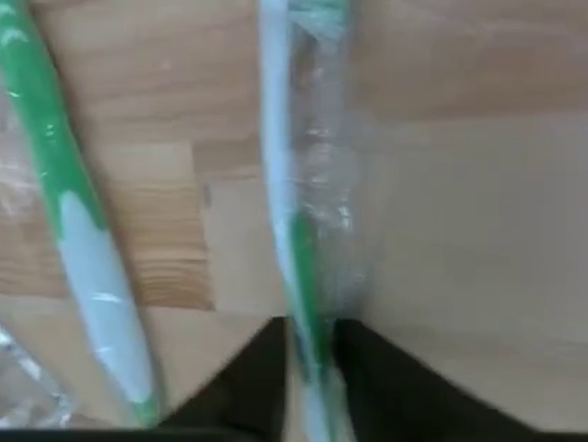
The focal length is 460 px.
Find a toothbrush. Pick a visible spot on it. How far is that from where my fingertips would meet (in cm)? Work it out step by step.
Where the fingertips would meet: pixel (317, 337), depth ≈ 10.9 cm
Toothbrush: pixel (90, 255), depth ≈ 11.1 cm
Ahead = object depth − fingertip depth = 11.1 − 10.9 = 0.2 cm
Right of the fingertips ≈ -5.4 cm
Down from the fingertips ≈ -1.9 cm
Total distance = √(ahead² + right² + down²) = √(0.2² + (-5.4)² + (-1.9)²) = 5.7 cm
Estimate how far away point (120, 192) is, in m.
0.113
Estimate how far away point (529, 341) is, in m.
0.089
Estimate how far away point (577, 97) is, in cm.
7.4
